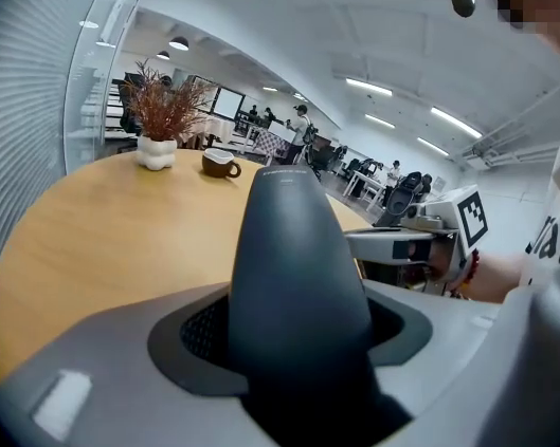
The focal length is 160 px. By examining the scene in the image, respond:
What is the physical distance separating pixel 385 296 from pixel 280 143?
3409 millimetres

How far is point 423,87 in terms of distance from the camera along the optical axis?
7.192 feet

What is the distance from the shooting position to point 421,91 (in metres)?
2.366

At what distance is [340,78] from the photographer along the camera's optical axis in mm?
3550

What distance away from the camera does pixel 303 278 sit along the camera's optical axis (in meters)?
0.080

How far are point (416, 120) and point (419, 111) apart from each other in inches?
25.18

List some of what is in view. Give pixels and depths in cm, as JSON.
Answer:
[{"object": "telephone", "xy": [292, 265], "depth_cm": 8.2}]

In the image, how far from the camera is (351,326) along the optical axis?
0.221ft

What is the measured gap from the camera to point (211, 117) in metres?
1.900

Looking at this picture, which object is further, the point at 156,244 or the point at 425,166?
the point at 425,166

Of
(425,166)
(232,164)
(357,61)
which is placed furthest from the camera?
(425,166)

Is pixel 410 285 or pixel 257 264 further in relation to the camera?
pixel 410 285

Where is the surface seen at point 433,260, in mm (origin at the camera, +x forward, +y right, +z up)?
(125, 159, -44)

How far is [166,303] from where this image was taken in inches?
2.87

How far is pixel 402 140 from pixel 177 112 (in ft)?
22.173

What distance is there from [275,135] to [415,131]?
5.315 m

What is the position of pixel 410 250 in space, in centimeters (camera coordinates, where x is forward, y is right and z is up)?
(12.7, 12.5, -3.0)

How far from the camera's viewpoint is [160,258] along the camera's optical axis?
20.1 cm
